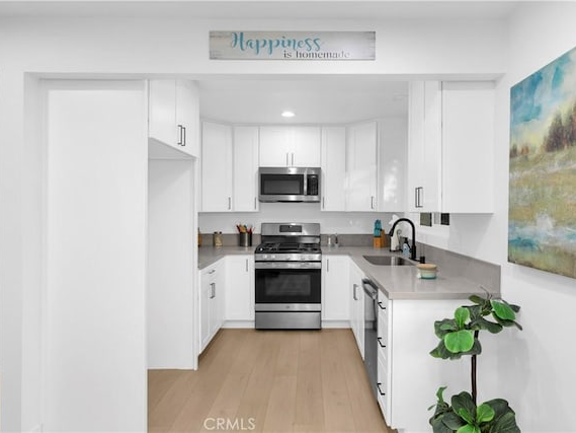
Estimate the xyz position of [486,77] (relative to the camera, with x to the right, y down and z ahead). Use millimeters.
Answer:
(1115, -779, 2046)

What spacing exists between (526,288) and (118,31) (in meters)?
2.52

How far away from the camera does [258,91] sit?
3.24 m

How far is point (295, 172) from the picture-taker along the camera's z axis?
4.39 m

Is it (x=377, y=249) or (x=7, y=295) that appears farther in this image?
(x=377, y=249)

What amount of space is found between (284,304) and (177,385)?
149cm

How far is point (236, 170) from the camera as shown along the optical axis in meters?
4.47

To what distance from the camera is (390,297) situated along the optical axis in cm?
208

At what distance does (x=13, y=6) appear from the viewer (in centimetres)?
196

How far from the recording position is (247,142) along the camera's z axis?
4.47 m

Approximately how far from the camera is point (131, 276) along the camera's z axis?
2185mm

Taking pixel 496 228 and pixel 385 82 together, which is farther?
pixel 385 82

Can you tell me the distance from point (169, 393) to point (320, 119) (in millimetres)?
3087

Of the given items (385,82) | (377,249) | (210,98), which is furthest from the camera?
(377,249)

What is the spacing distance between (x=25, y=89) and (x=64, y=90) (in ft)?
0.60

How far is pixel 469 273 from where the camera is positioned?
2439mm

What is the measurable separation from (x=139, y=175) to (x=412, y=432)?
2144mm

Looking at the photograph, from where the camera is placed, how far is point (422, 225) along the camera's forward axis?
353 cm

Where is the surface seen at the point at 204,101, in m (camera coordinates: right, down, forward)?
(-0.81, -1.12, 3.65)

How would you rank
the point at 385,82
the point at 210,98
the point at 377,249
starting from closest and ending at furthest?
1. the point at 385,82
2. the point at 210,98
3. the point at 377,249

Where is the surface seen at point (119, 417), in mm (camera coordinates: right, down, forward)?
(-979, 1169, 2179)

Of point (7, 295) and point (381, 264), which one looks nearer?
point (7, 295)

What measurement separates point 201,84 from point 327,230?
7.92 feet
